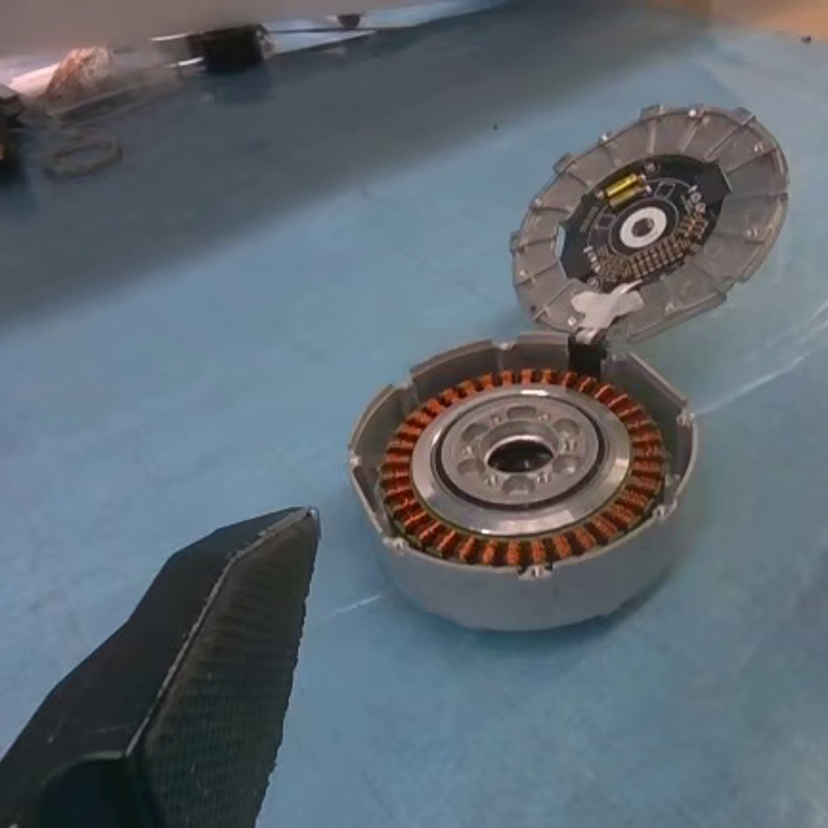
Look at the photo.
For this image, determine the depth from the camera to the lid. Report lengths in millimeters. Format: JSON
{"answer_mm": 249}
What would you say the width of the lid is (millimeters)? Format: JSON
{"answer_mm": 92}
